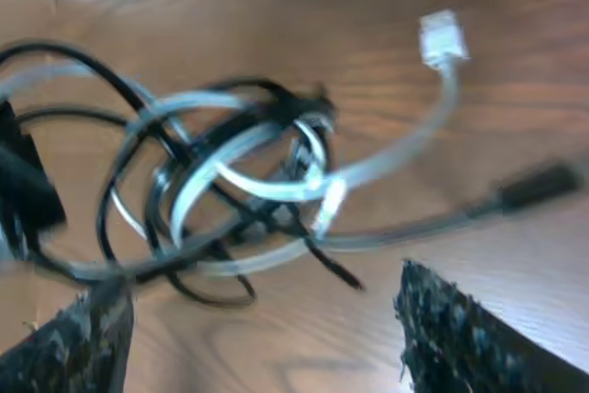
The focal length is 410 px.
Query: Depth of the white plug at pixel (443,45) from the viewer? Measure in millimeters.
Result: 297mm.
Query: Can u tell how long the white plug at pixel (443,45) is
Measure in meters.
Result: 0.039m.
